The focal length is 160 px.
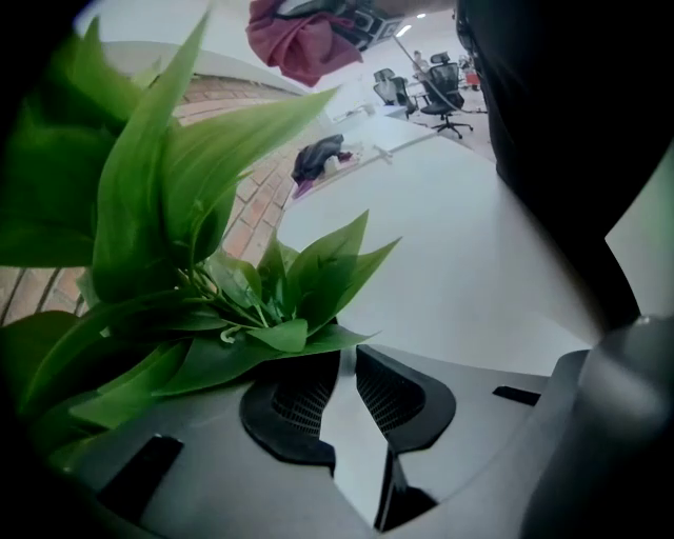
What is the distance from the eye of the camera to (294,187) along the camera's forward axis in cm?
63.3

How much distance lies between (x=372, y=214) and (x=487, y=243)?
218mm

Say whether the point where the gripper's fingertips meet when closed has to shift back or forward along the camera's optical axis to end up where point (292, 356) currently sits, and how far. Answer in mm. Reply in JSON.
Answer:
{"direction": "back", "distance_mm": 31}

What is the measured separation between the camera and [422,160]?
345 mm

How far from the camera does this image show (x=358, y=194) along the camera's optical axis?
394mm

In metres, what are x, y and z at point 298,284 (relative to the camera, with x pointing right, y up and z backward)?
(-0.030, -0.011, -0.107)

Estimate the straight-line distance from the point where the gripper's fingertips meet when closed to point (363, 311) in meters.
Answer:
0.113

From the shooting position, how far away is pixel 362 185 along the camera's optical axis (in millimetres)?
407

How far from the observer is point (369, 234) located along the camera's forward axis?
29.7cm

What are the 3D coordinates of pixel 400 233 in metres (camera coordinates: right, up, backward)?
(0.100, 0.061, -0.261)

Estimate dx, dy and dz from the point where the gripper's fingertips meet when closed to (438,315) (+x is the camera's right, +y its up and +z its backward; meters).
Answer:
(0.106, -0.002, -0.059)

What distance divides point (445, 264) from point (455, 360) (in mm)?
121

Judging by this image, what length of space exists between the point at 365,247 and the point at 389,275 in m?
0.075

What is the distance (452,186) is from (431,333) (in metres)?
0.278

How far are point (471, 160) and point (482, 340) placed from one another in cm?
38.2

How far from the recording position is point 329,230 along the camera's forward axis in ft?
1.215

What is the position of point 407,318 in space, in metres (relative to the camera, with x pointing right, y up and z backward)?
(0.081, -0.062, -0.186)

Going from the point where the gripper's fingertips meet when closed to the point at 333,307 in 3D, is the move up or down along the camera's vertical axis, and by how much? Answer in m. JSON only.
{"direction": "up", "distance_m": 0.027}

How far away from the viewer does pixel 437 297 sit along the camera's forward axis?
180mm

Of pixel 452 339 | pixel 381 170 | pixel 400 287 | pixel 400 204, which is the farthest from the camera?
pixel 381 170

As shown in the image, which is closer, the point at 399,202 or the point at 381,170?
the point at 399,202

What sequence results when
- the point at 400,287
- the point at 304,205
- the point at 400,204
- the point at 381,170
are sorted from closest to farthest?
the point at 400,287, the point at 400,204, the point at 381,170, the point at 304,205

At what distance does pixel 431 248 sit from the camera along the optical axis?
0.218 m

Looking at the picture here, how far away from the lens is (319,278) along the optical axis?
10.5 centimetres

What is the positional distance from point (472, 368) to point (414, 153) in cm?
51.7

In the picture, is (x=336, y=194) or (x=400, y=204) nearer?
(x=400, y=204)
